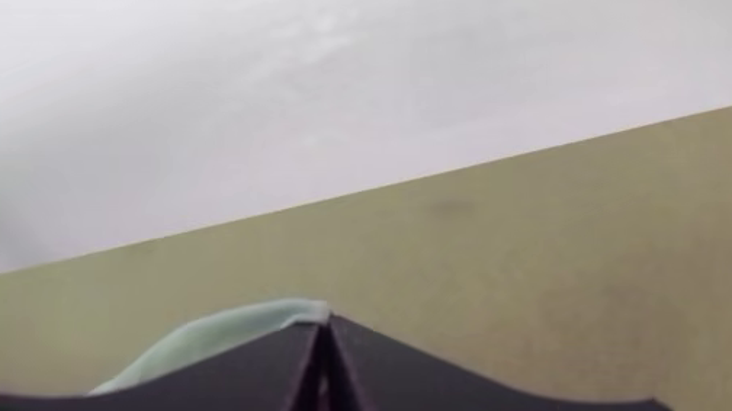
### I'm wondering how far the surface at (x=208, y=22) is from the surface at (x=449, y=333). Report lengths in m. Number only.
0.348

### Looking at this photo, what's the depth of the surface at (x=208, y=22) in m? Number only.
0.433

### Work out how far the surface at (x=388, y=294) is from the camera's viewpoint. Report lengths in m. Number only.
0.347

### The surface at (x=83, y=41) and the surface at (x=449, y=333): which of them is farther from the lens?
surface at (x=83, y=41)

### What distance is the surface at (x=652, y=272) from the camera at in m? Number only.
0.289

